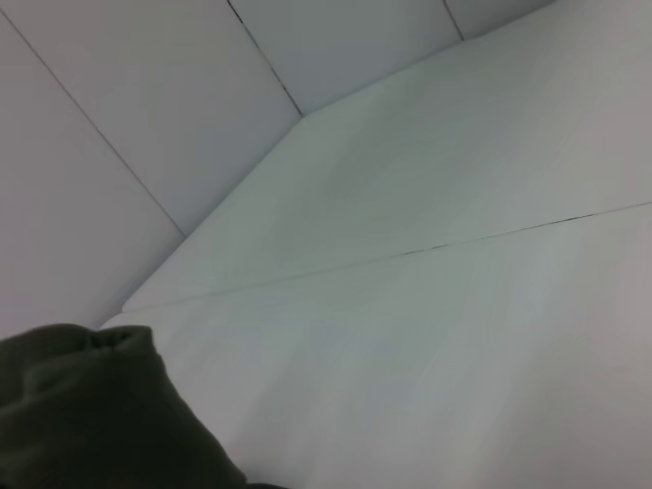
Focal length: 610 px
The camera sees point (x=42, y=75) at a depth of 93 cm.
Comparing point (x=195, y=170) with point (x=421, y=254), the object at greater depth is point (x=195, y=170).
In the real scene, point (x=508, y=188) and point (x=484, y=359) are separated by 22 cm, point to point.
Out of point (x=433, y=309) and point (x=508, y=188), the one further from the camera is point (x=508, y=188).
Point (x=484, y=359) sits 39 cm from the camera.
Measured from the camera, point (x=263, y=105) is 124 cm away.
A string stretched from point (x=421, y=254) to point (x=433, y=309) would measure 9 cm.
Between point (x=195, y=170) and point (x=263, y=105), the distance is 22 cm.
